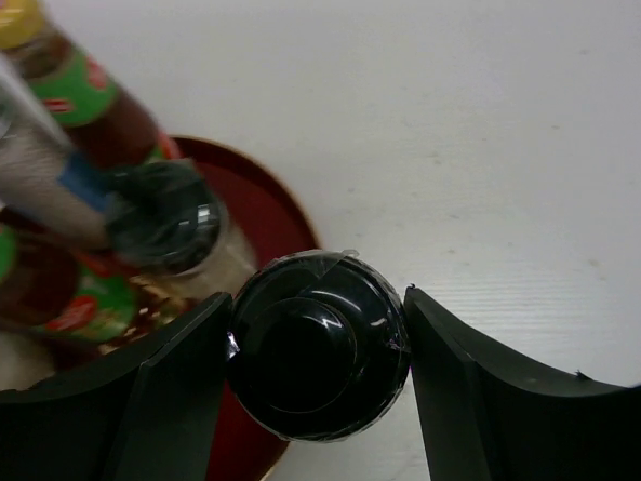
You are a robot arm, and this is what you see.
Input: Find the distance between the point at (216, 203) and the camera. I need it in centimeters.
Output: Approximately 24.3 centimeters.
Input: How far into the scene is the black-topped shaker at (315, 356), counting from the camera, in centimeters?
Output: Somewhere near 11.0 centimeters.
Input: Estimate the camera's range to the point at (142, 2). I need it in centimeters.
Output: The point at (142, 2) sits about 46.1 centimeters away.
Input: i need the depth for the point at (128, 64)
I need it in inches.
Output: That's 16.9 inches.
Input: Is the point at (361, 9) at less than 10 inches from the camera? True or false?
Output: False.
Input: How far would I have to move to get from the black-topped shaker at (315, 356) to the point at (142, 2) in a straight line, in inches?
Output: About 19.3 inches apart.
